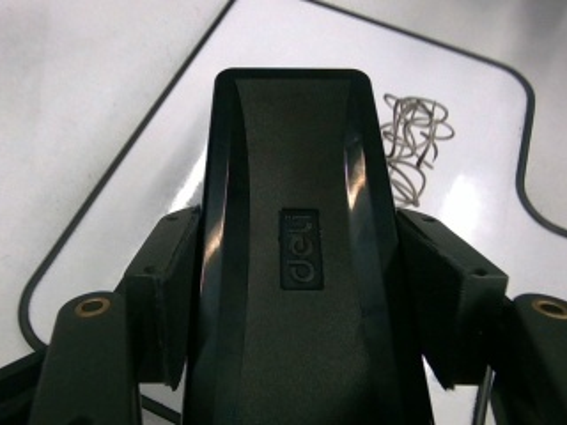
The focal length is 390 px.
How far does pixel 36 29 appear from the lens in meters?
0.188

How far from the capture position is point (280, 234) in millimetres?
83

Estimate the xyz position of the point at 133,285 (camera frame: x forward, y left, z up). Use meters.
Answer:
(0.063, 0.025, -0.012)

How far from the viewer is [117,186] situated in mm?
153

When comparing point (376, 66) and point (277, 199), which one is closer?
point (277, 199)

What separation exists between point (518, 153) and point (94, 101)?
19.5 cm

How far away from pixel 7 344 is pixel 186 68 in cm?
13.7

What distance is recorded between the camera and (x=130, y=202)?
151 mm

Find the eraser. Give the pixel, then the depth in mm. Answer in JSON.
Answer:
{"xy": [298, 247], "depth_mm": 82}

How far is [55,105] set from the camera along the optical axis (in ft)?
0.560

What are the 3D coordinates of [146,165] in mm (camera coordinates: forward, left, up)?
(159, 58, 20)

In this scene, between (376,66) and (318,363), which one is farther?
(376,66)

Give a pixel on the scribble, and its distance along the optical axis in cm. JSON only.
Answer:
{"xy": [415, 140], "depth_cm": 17.6}

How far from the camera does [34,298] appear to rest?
133 millimetres

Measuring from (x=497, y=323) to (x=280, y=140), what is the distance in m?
0.058

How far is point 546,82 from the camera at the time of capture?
206mm

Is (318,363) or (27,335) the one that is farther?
(27,335)

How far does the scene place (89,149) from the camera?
163mm

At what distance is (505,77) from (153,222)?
0.607 ft
